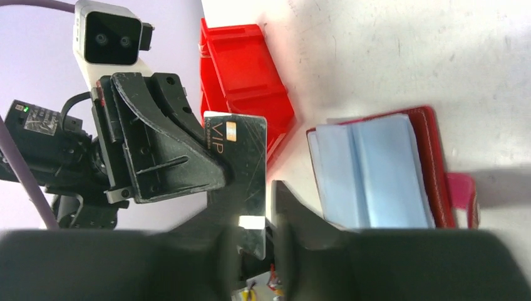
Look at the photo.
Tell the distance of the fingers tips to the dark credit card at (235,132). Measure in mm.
~36 millimetres
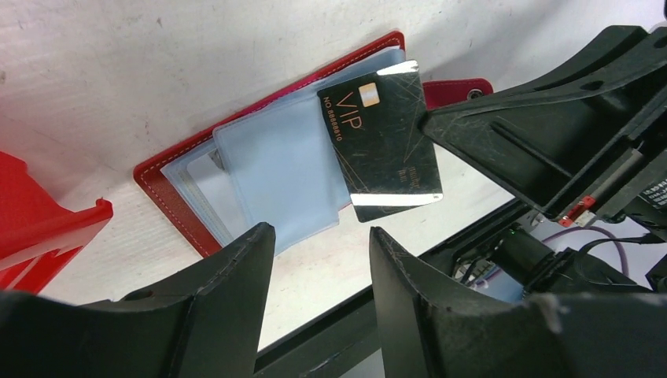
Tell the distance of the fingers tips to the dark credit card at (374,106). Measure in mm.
~77 millimetres
